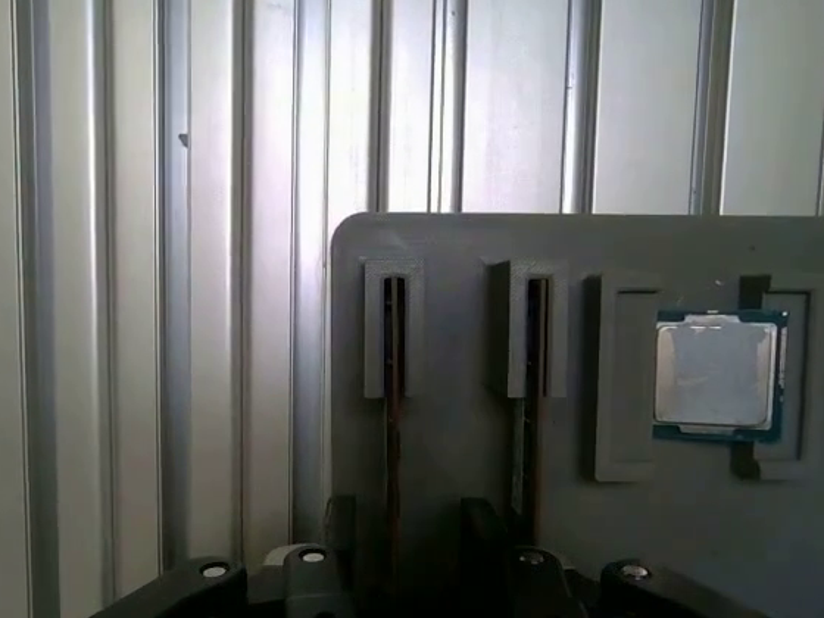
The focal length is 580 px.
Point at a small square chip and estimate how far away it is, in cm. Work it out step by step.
Location: (721, 358)
Edge pixels: (717, 440), (722, 312)
Size in pixels = √((722 − 717)² + (440 − 312)²) = 128 px
Real size ≈ 3.6 cm
Depth = focal length × real size / size in pixels = 580 × 3.6 / 128 = 16.3 cm
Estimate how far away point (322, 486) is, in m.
0.18
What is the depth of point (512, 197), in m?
0.17
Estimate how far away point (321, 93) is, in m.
0.17
